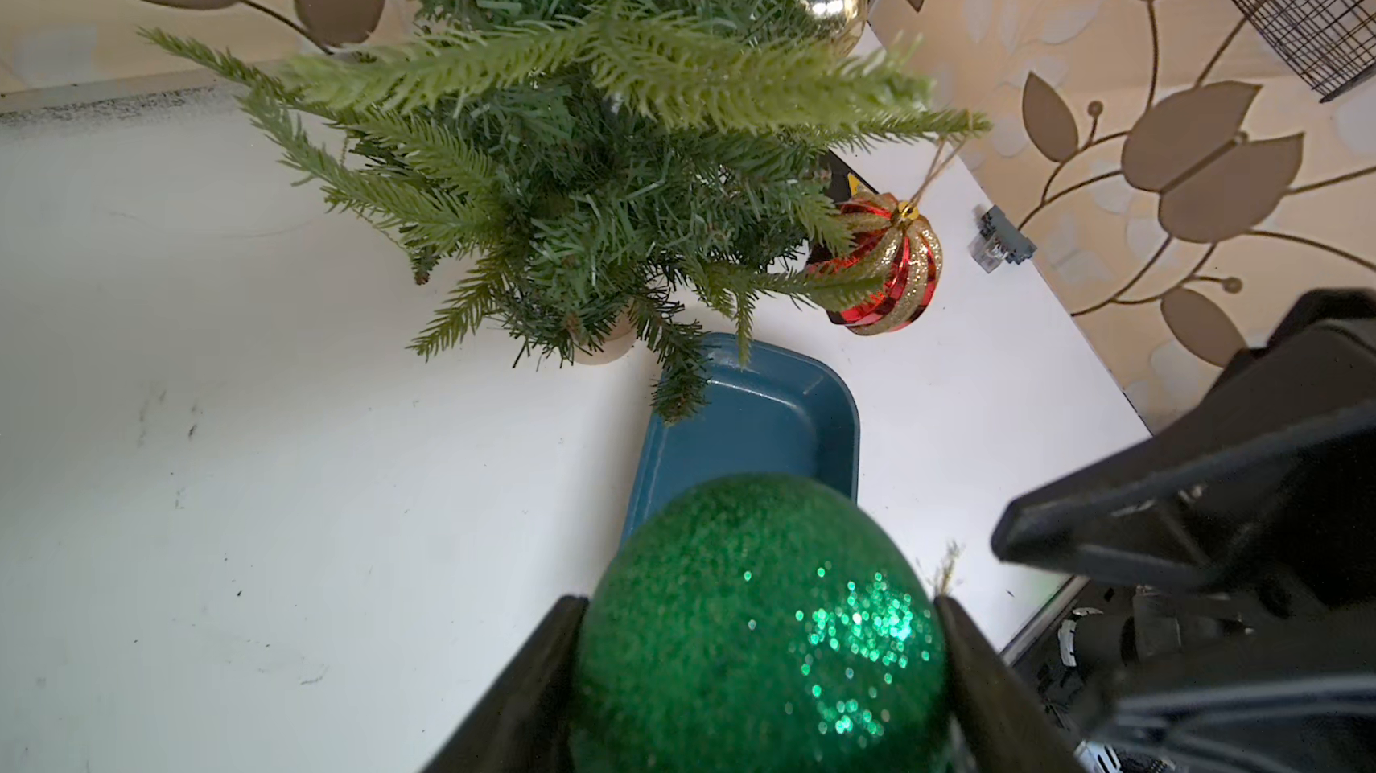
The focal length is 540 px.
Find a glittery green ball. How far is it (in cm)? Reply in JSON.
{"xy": [757, 679], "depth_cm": 6.5}
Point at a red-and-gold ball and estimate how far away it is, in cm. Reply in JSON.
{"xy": [897, 247], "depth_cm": 27.2}
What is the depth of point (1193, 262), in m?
0.589
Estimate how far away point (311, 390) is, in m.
0.383
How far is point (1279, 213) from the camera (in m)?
0.518
